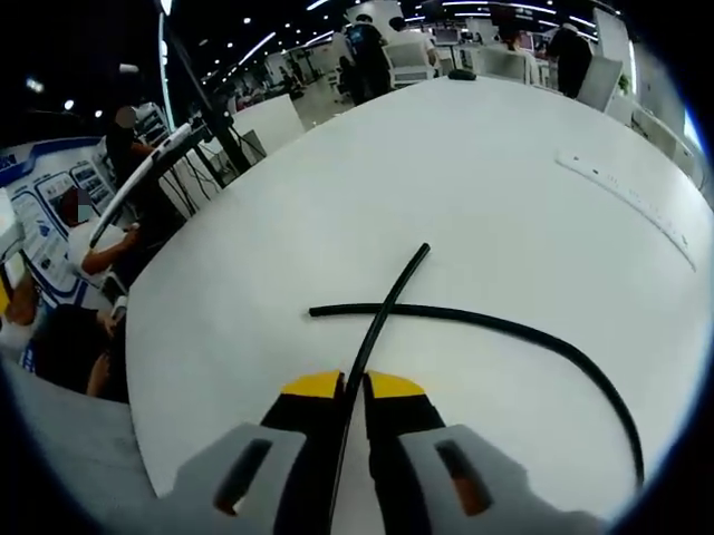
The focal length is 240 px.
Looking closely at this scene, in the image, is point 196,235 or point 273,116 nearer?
point 196,235

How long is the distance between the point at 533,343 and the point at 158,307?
38.4 centimetres

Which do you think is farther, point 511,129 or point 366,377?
point 511,129

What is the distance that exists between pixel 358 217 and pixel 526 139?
269 millimetres

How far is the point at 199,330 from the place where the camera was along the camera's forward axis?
179 mm

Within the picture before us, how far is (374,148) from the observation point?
11.25 inches

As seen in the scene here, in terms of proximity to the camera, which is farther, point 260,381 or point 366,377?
point 260,381

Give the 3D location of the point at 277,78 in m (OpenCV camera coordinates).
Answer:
(-1.727, -4.072, 3.594)

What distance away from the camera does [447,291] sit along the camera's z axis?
0.140 metres

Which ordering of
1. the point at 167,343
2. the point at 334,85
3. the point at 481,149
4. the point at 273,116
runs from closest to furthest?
the point at 167,343 → the point at 481,149 → the point at 273,116 → the point at 334,85

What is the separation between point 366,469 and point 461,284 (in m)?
0.124

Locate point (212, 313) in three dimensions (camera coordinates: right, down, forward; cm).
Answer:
(-13.6, 4.3, 18.7)

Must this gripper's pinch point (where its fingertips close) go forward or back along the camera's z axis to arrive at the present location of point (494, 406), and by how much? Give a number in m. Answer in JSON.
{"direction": "back", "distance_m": 0.034}

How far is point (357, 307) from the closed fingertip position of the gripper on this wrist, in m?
0.043

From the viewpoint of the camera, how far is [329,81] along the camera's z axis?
3237 mm

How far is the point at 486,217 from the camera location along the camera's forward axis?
0.546ft

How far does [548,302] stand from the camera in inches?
4.41

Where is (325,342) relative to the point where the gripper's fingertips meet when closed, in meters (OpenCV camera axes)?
(-0.025, -0.014, 0.017)

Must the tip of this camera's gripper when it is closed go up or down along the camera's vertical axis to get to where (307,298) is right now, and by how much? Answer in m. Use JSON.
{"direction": "up", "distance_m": 0.040}

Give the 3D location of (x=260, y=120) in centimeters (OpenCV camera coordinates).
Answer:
(-72.2, -109.4, 138.7)

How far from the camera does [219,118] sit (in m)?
0.357

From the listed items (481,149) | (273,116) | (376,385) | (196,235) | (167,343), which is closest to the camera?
(376,385)

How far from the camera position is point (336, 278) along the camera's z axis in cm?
17.1

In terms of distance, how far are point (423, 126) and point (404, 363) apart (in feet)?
1.095

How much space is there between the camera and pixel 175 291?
22.9cm

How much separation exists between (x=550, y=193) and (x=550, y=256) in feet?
0.283

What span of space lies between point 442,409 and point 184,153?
480 mm
